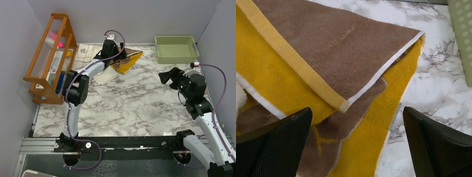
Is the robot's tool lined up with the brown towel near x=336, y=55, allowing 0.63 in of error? No.
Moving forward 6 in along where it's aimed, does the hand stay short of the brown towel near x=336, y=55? No.
